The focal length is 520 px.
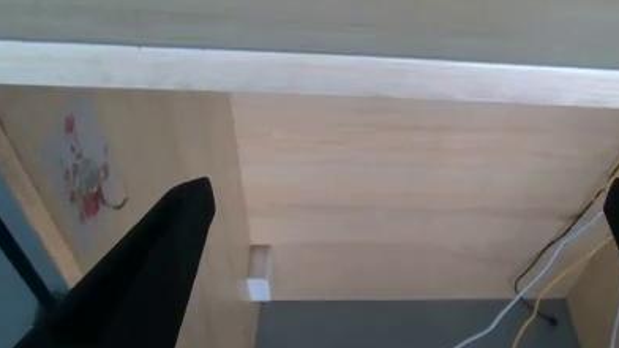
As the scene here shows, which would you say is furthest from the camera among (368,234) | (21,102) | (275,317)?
(275,317)

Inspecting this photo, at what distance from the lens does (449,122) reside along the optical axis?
2.687 ft

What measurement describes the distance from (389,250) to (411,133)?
0.305 m

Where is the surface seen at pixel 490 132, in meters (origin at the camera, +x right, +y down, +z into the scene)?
(0.297, -0.068, 0.829)

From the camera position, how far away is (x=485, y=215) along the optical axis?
967 millimetres

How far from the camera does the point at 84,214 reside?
1.116 feet

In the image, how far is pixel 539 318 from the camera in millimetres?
1110

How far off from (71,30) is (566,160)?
2.791 ft

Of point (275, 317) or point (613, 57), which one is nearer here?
point (613, 57)

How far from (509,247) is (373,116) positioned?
0.453m

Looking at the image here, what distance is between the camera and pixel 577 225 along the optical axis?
38.19 inches

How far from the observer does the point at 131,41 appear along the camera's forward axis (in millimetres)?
206

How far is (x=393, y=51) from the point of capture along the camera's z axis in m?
0.199

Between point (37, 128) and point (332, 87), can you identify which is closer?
point (332, 87)

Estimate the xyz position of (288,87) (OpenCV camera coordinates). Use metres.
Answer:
(-0.008, -0.033, 0.208)

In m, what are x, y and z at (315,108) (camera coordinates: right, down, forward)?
(0.011, -0.097, 0.803)

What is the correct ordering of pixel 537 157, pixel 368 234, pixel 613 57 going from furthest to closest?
pixel 368 234 → pixel 537 157 → pixel 613 57

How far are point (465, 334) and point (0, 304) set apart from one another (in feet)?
3.433

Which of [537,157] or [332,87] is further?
[537,157]

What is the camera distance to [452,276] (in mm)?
1103

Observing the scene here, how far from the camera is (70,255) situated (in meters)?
0.329

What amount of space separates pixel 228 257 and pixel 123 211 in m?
0.417

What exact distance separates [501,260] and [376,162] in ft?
1.326
